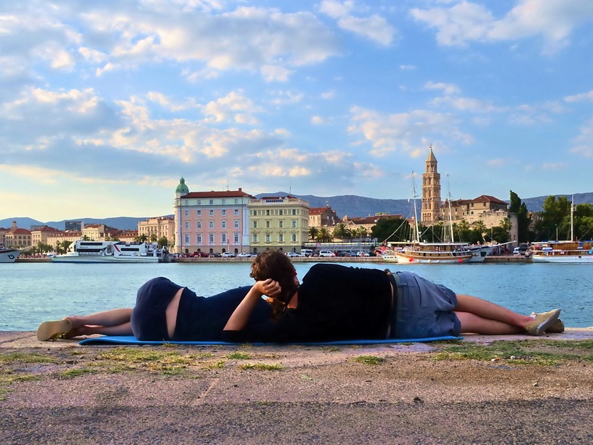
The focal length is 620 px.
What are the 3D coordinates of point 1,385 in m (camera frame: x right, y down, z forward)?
(-1.60, 0.89, 3.37)

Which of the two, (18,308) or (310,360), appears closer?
(310,360)

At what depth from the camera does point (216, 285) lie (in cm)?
3437

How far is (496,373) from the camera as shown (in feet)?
11.8

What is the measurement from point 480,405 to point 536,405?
257mm

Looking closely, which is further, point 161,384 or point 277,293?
point 277,293

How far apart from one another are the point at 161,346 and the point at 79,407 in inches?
84.1

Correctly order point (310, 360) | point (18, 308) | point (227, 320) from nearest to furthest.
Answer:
1. point (310, 360)
2. point (227, 320)
3. point (18, 308)

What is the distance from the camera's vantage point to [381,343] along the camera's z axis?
16.4 ft

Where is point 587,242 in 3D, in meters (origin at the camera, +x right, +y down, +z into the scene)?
(33.69, 2.33, 71.23)

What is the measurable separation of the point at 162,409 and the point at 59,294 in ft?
85.5

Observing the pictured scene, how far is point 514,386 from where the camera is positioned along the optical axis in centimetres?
325

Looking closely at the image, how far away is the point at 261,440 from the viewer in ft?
7.91

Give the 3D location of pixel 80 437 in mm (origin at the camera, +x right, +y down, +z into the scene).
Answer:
(-860, 855, 2471)

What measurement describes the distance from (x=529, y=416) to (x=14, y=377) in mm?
2808

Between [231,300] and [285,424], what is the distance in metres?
2.41

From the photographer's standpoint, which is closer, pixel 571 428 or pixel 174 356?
pixel 571 428

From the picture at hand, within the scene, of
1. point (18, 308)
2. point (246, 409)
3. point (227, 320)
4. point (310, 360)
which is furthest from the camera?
point (18, 308)

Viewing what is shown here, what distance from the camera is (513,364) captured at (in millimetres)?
3869

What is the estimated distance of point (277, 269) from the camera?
4.42 m

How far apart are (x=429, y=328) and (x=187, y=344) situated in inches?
78.6

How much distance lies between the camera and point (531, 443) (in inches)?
91.9

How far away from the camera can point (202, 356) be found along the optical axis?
14.8 feet
